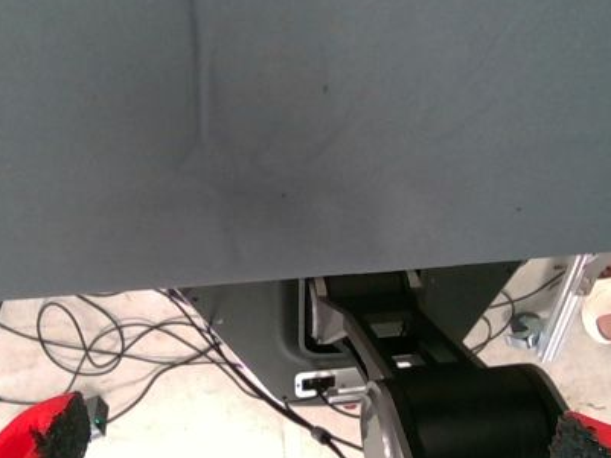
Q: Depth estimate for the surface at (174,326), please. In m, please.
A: Depth: 1.211 m.
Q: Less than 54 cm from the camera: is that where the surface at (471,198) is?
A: yes
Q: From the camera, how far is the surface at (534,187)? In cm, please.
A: The depth is 26.2 cm.
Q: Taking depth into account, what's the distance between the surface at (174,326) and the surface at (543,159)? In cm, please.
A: Roughly 105.1 cm.
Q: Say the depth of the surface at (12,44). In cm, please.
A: It's about 19.8 cm away.
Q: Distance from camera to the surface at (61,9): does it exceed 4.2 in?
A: yes
